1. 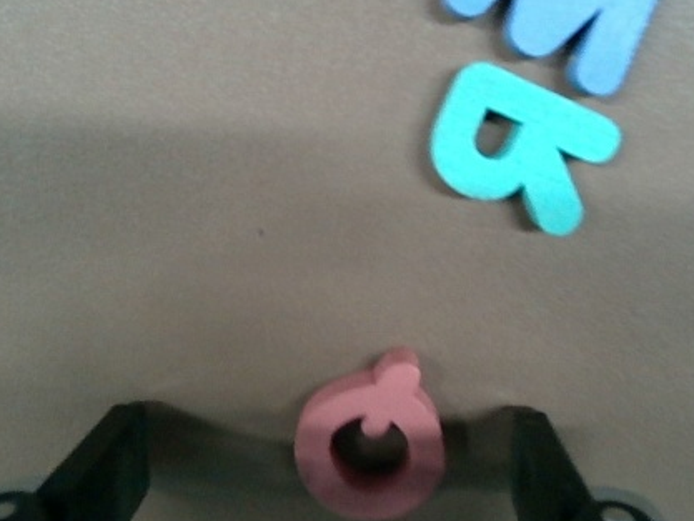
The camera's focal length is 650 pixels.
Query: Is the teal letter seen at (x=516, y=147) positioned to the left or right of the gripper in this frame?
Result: Going by the photo, right.
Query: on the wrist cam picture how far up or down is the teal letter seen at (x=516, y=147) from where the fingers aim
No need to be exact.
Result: Target offset 76 mm up.
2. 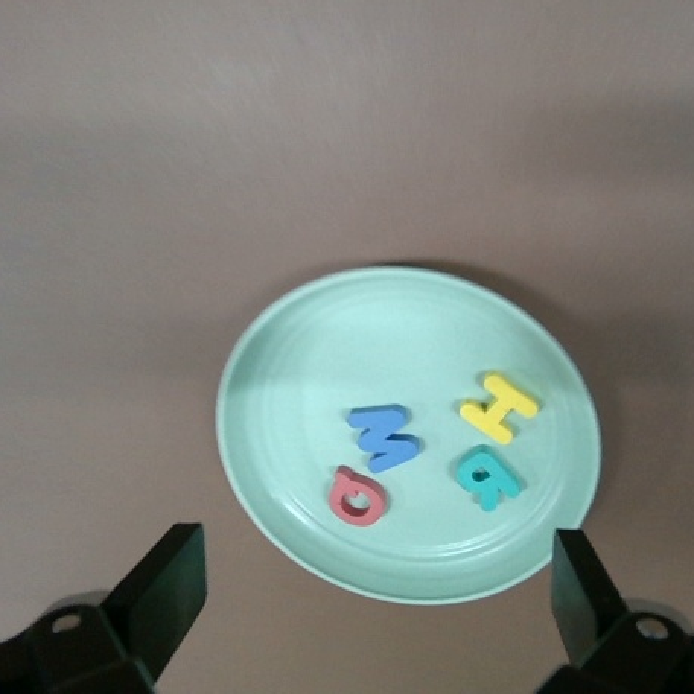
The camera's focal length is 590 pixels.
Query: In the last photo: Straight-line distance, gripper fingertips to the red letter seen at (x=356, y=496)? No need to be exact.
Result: The fingertips are 188 mm from the red letter seen at (x=356, y=496).
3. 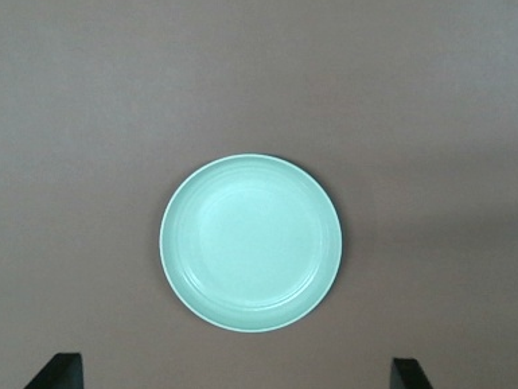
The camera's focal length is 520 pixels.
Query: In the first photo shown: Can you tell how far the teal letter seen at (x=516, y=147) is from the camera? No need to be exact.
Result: 125 mm or so.
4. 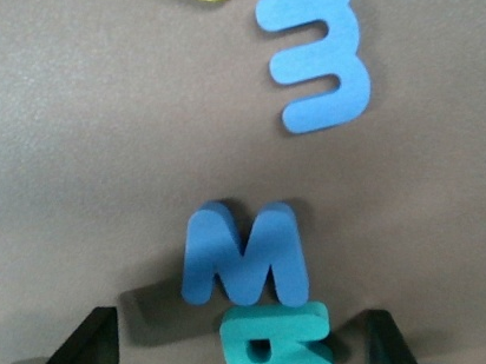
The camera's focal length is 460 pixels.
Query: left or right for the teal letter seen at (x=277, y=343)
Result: The teal letter seen at (x=277, y=343)? right.
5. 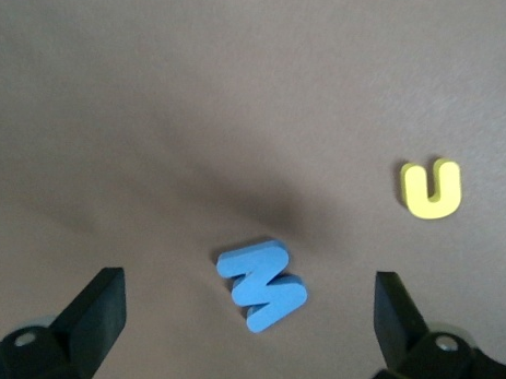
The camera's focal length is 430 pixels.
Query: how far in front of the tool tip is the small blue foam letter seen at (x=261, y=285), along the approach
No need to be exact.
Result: Around 22 mm to go.
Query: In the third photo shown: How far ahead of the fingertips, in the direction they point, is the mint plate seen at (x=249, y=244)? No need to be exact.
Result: Looks like 426 mm.
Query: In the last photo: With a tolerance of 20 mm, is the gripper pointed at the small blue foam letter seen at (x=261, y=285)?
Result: Yes
